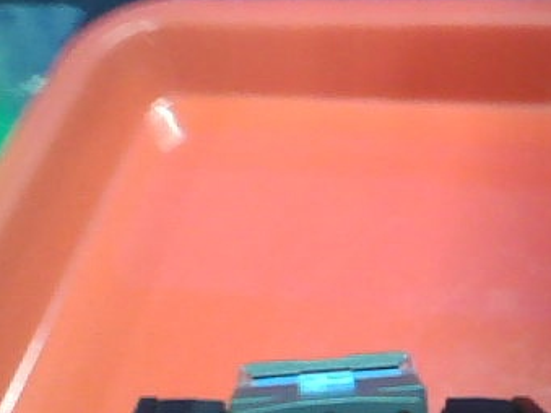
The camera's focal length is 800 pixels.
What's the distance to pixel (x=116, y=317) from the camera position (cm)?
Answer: Depth: 25.1 cm.
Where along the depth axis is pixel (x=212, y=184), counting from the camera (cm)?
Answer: Around 27.7 cm.
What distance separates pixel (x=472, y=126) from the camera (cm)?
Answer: Looks like 26.8 cm.
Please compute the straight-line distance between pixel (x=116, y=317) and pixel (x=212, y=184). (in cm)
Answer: Straight line: 5.7 cm.
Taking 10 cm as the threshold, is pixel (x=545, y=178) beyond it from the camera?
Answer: yes
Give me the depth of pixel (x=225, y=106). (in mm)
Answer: It's 300 mm away.
